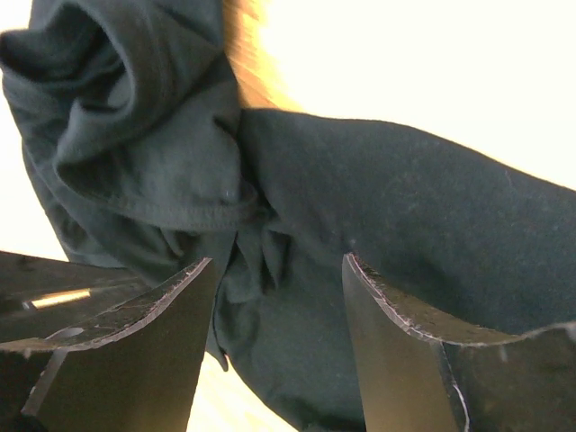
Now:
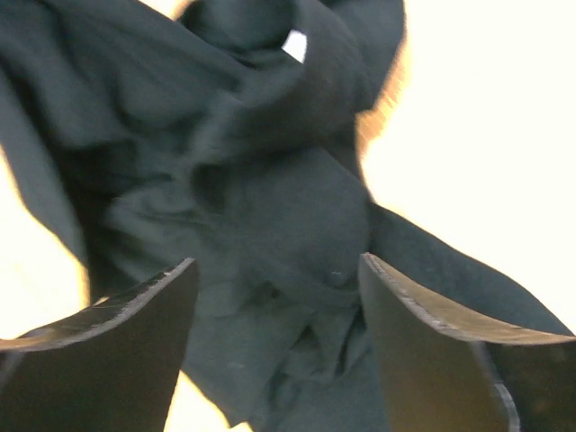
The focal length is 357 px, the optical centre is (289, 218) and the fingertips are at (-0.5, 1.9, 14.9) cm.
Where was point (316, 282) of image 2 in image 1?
[213, 207]
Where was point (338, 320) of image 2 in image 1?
[250, 232]
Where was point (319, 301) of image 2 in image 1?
[227, 223]
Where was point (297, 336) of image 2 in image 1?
[227, 261]
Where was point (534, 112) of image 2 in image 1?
out of view
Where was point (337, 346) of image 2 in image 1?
[257, 257]
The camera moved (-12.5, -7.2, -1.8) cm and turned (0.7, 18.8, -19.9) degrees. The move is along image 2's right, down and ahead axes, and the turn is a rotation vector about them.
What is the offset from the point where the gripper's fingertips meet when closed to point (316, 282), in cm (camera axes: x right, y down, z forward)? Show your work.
Match in image 1: (213, 207)
Lens distortion: small
With the camera's turn undone = (213, 207) rotated by (-0.7, -18.8, 19.9) degrees = (88, 159)
Parallax in x = 88 - 316 = -228 px
Pixels from centre = 88 - 289 = -201 px
Depth = (focal length * move right - pixels from centre * move ahead) / parallax = (357 * (-12.5) - (-201) * (-1.8)) / (-228) = (-4462.5 - 361.8) / (-228) = -4824.3 / (-228) = 21.2 cm
Right of the camera = (x - centre x) * depth / focal length = (316 - 289) * 21.2 / 357 = 1.6 cm
Down from the camera = (y - centre y) * depth / focal length = (282 - 218) * 21.2 / 357 = 3.8 cm
Offset = (right, down, depth) - fingertips = (1.6, 3.8, 21.2) - (-0.5, 1.9, 14.9) = (2.1, 1.9, 6.3) cm
Would the fingertips close on that exact spot? no
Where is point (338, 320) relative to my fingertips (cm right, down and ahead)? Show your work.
Match in image 1: (250, 232)
Lens distortion: small
With the camera's turn undone = (250, 232) rotated by (-0.7, -18.8, 19.9) degrees = (121, 201)
Parallax in x = 121 - 338 = -217 px
Pixels from centre = 121 - 289 = -168 px
Depth = (focal length * move right - pixels from centre * move ahead) / parallax = (357 * (-12.5) - (-168) * (-1.8)) / (-217) = (-4462.5 - 302.4) / (-217) = -4764.9 / (-217) = 22.0 cm
Right of the camera = (x - centre x) * depth / focal length = (338 - 289) * 22.0 / 357 = 3.0 cm
Down from the camera = (y - centre y) * depth / focal length = (320 - 218) * 22.0 / 357 = 6.3 cm
Offset = (right, down, depth) - fingertips = (3.0, 6.3, 22.0) - (-0.5, 1.9, 14.9) = (3.5, 4.4, 7.1) cm
Would the fingertips close on that exact spot? no
